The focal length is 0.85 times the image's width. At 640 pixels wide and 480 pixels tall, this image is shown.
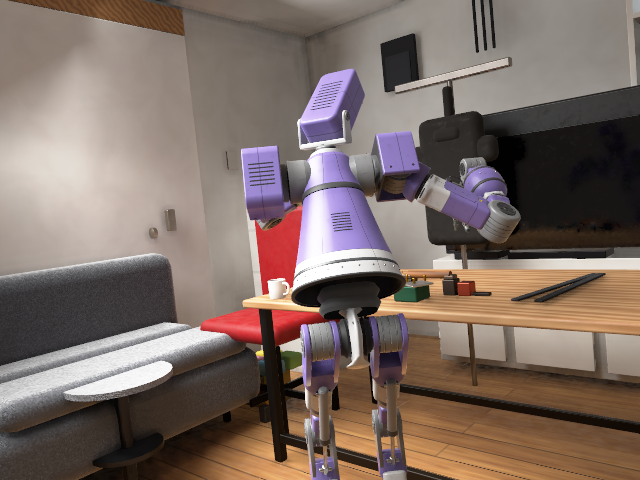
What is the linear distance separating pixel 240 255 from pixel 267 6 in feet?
6.063

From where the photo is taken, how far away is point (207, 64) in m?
3.992

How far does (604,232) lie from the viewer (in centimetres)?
276.2

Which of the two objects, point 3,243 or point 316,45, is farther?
point 316,45

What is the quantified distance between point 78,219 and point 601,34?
129.63 inches

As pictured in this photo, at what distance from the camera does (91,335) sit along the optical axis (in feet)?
9.534

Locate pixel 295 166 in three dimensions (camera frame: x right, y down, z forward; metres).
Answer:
(-0.067, -0.201, 1.490)

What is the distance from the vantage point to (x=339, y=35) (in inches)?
180.18

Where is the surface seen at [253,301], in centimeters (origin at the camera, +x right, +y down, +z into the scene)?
(-28.6, 26.5, 235.1)

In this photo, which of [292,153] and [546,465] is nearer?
[546,465]

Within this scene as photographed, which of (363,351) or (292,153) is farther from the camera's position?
(292,153)

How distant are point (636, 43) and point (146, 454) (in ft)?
9.771

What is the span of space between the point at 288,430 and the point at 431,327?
196.0 cm

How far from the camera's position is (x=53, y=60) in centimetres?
302.1

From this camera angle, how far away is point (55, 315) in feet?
9.081

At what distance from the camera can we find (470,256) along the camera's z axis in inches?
129.86

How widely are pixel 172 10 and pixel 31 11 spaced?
0.939 m

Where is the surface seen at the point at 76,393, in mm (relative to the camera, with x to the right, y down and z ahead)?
(-930, 586, 2084)

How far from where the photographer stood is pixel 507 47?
3.694 m

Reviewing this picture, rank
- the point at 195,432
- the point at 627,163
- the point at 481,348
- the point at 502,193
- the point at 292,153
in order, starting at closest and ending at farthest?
the point at 502,193
the point at 627,163
the point at 195,432
the point at 481,348
the point at 292,153

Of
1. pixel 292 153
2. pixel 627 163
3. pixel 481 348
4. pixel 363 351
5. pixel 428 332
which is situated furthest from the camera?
pixel 292 153

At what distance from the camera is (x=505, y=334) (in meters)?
3.203

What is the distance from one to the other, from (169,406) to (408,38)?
3112 millimetres
